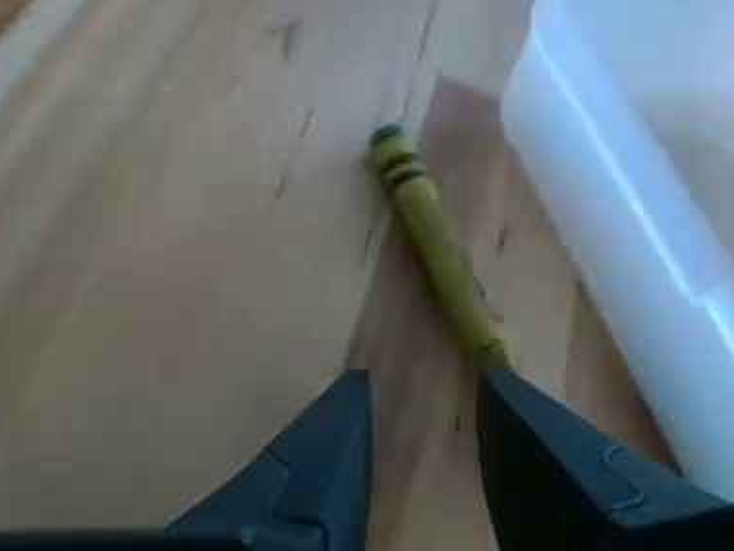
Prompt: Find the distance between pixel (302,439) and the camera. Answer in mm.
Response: 76 millimeters

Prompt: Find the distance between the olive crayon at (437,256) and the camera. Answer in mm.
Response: 125 millimeters

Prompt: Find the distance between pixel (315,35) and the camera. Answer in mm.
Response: 150 millimeters

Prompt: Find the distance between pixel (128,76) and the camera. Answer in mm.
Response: 131 millimeters

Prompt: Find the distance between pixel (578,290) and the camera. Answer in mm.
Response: 140 millimeters

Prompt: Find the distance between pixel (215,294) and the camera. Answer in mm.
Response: 115 millimeters

